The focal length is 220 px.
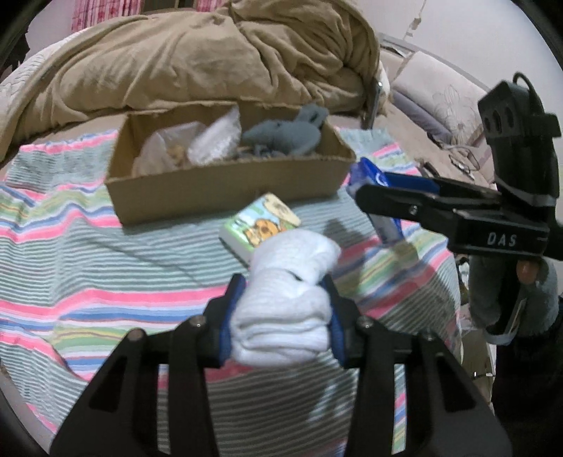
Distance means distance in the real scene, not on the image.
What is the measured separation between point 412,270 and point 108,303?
11.85 inches

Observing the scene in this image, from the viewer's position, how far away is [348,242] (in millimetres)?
237

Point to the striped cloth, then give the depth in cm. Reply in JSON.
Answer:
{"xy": [106, 281], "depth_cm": 13.6}

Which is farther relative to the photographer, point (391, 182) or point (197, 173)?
point (391, 182)

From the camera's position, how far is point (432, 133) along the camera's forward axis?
0.858 m

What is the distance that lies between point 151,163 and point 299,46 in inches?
18.73

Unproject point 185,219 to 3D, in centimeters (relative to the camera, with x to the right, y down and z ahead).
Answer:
(-9.1, -0.7, 19.5)

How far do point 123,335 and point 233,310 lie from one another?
0.105 metres

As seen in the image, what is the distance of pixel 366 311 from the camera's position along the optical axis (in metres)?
0.168

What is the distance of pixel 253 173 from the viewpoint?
7.27 inches

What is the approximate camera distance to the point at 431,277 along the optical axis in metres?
0.213

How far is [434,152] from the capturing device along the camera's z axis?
0.686 meters

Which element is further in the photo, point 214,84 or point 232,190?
point 214,84

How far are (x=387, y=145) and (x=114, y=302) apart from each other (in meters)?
0.545

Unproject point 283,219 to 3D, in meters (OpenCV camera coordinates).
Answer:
(0.004, -0.007, 0.198)

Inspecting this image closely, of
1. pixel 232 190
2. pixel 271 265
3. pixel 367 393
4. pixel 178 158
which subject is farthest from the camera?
pixel 232 190

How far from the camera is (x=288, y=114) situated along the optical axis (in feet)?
0.899

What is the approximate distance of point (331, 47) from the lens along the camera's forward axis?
0.405 metres

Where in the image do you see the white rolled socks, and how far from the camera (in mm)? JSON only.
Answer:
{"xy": [285, 299], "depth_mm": 89}
